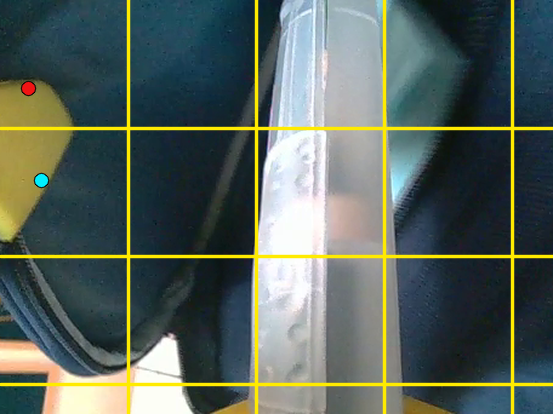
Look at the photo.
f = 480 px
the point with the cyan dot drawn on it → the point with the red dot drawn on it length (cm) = 2.3
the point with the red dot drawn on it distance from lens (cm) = 12.5
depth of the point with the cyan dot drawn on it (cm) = 12.5
